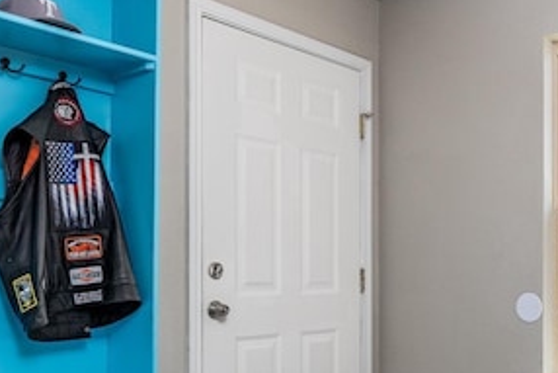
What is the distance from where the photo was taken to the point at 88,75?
2.44 m

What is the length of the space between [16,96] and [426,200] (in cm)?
177

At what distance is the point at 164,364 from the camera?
8.69 ft

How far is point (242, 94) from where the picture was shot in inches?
117

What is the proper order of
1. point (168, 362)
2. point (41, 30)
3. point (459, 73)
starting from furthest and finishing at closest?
point (459, 73)
point (168, 362)
point (41, 30)

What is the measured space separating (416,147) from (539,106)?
25.2 inches

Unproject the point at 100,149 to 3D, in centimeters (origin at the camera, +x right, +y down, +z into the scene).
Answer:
(-52, -10, 233)

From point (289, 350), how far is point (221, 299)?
42 cm

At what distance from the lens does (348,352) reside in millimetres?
3281

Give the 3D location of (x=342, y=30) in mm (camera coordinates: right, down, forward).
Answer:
(301, -711, 3429)

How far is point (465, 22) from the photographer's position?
3.24 metres

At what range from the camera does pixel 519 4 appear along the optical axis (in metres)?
3.04

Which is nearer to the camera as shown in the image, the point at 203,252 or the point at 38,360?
the point at 38,360

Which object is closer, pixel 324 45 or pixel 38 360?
pixel 38 360

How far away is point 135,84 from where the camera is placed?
240cm

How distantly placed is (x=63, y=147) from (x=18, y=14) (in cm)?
36

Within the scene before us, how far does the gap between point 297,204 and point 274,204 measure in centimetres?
13

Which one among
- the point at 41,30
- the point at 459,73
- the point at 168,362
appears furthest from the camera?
the point at 459,73

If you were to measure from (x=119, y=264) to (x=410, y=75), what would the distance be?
1789 mm

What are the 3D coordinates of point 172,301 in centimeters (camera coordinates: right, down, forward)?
(-37, 42, 270)

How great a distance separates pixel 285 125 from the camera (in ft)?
10.2

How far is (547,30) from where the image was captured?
116 inches
